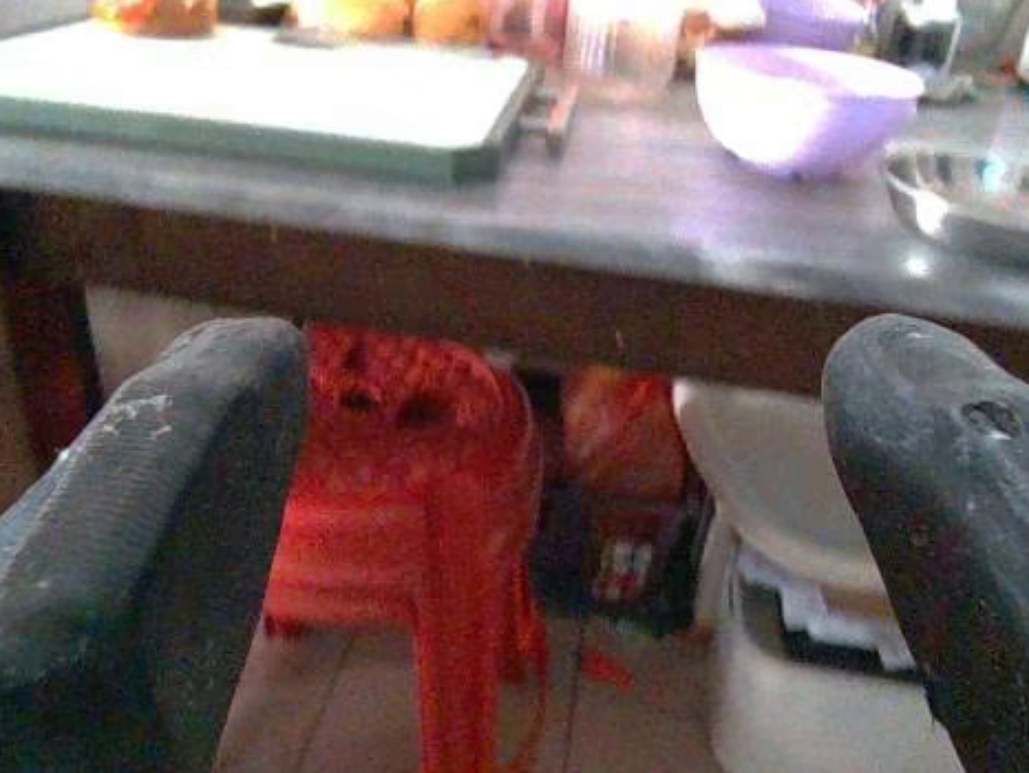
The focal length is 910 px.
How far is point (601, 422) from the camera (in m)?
1.017
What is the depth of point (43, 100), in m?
0.489
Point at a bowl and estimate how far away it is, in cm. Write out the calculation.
Position in the image: (798, 111)
Edges: (699, 101), (905, 122)
Size in the image = √((905 − 699)² + (122 − 101)²) = 207 px
Physical size ≈ 11.6 cm
Distance = focal length × physical size / size in the image = 910 × 11.6 / 207 = 51.0 cm
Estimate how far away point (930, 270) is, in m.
0.421
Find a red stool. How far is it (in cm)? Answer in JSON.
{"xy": [414, 493], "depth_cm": 62.7}
